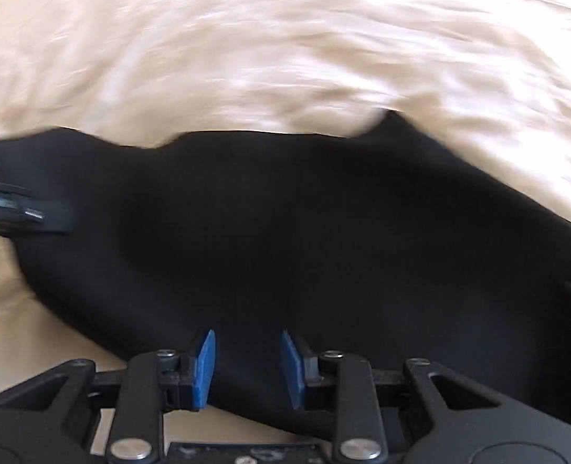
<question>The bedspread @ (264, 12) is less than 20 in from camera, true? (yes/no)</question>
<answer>Yes</answer>
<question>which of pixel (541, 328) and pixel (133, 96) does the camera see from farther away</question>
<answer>Pixel (133, 96)</answer>
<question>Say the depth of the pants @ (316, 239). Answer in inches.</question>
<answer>Approx. 7.9 in</answer>
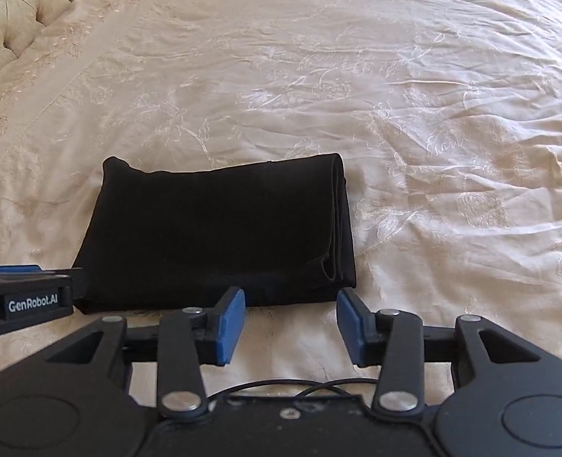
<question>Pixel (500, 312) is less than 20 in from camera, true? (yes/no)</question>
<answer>Yes</answer>
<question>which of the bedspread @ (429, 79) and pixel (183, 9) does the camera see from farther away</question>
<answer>Pixel (183, 9)</answer>
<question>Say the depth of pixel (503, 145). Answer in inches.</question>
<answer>Approx. 15.2 in</answer>
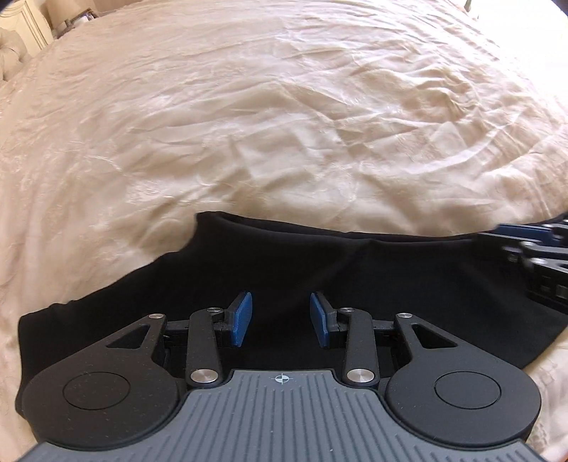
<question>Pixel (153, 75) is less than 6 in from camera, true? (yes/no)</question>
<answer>No</answer>
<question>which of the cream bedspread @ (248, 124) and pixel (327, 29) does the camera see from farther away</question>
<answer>Pixel (327, 29)</answer>
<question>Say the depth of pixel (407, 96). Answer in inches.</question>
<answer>Approx. 11.5 in</answer>
